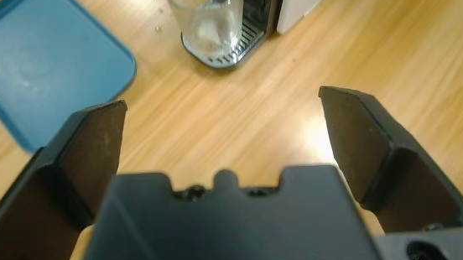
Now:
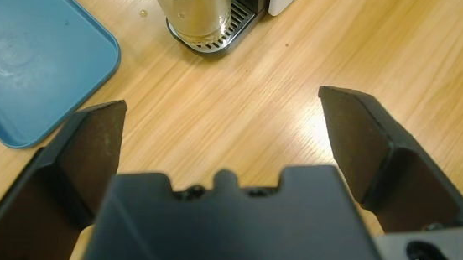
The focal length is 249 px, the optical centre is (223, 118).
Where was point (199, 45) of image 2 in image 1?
[211, 60]
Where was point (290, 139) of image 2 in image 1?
[297, 148]
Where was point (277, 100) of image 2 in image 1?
[284, 112]
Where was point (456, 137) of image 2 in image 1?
[458, 150]
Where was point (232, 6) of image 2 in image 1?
[243, 25]
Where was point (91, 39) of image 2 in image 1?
[108, 53]
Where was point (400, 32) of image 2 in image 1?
[401, 49]
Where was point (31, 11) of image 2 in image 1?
[52, 26]
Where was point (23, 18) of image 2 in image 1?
[44, 32]
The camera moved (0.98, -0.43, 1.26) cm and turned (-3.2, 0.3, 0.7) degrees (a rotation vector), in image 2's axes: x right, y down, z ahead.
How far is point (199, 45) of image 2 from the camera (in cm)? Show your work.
In image 1: (211, 60)
Lens distortion: small
Without the rotation = (211, 60) rotated by (3.2, -0.3, -0.7) degrees = (209, 45)
Parallax in x = 209 - 199 = 10 px
Pixels from centre = 209 - 223 = -14 px
Depth = (focal length · move right - pixels from centre · move ahead) / parallax = (249 · 0.98 - (-14) · 1.26) / 10 = (244.02 - (-17.64)) / 10 = 261.66 / 10 = 26.2 cm
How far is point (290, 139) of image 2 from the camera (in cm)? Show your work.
In image 1: (297, 148)
Lens distortion: small
Without the rotation = (297, 148) rotated by (3.2, -0.3, -0.7) degrees = (295, 133)
Parallax in y = 133 - 139 = -6 px, too small to triangulate
Depth by eye ≈ 26.5 cm
